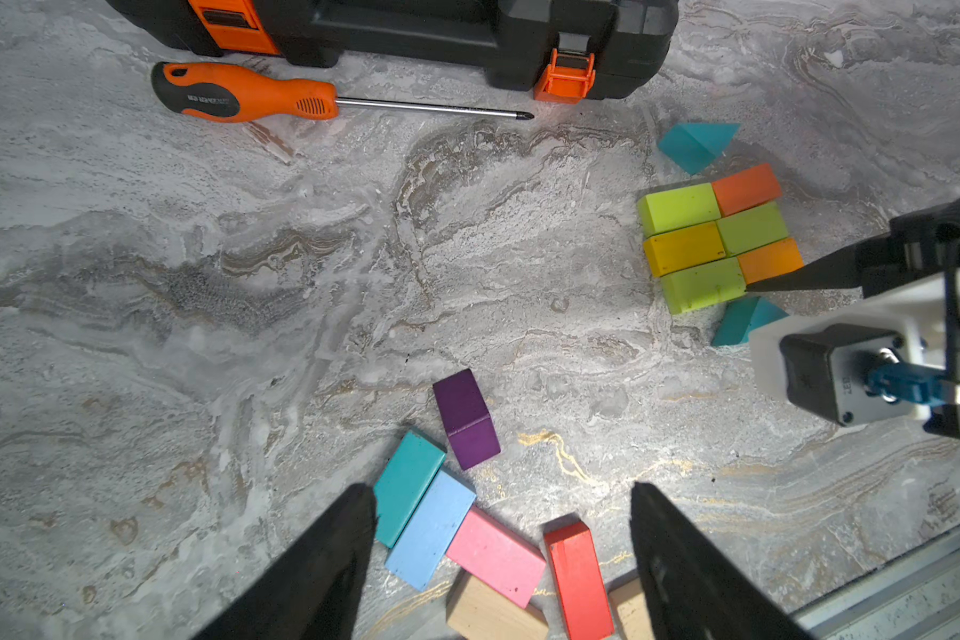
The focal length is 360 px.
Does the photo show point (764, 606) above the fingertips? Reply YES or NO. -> NO.
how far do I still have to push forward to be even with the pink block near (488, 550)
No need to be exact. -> For the fingertips to be even with the pink block near (488, 550), the arm must advance 75 millimeters.
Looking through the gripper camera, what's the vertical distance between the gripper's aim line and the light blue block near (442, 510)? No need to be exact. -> The TCP, moving up or down in the tool frame to center on the light blue block near (442, 510), needs to go 125 millimeters down.
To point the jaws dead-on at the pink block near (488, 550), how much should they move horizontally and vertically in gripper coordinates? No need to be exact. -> To line the gripper up with the pink block near (488, 550) in its own frame, it should move 10 millimeters left and 147 millimeters down.
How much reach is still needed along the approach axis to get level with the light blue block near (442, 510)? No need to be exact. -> The fingertips would draw level with the light blue block near (442, 510) after a forward move of 85 millimeters.
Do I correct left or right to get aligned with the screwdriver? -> Horizontally, the screwdriver is offset from the gripper to the left.
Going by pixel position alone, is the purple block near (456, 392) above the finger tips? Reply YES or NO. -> YES.
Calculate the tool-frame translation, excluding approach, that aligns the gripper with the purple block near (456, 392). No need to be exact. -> To line the gripper up with the purple block near (456, 392) in its own frame, it should move 32 millimeters left and 72 millimeters down.
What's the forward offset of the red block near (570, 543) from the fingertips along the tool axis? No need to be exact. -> Looking down the gripper's axis, the fingertips are behind the red block near (570, 543) by 81 millimeters.
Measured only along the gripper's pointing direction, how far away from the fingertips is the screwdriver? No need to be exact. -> Along the gripper's pointing direction, the screwdriver lies ahead of the fingertips by 204 millimeters.
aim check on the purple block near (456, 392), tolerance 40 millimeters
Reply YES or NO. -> NO
